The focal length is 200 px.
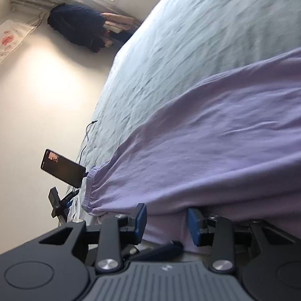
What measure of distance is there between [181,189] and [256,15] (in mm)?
204

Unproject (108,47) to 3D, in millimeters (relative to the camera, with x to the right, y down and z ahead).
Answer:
(-600, -1452, 2429)

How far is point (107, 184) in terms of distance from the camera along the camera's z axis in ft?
1.179

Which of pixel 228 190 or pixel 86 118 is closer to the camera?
pixel 228 190

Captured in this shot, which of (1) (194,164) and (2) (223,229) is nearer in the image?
(2) (223,229)

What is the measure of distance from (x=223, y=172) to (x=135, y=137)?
0.205m

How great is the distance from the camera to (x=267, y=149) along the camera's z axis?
3.99 inches

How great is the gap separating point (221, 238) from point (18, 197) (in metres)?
1.930

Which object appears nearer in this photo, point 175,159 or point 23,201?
point 175,159

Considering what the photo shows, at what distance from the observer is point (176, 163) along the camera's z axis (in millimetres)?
192

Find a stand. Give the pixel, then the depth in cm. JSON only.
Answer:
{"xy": [56, 200], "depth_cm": 77.5}

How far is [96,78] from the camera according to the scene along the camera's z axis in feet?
7.742

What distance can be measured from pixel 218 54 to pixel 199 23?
15.9 cm

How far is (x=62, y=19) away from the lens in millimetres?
1999

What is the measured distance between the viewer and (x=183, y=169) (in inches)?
6.98

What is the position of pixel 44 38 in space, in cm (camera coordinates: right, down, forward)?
(-150.6, -156.6, 210.6)

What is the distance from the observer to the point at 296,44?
9.9 cm

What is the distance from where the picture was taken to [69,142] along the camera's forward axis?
194.6cm
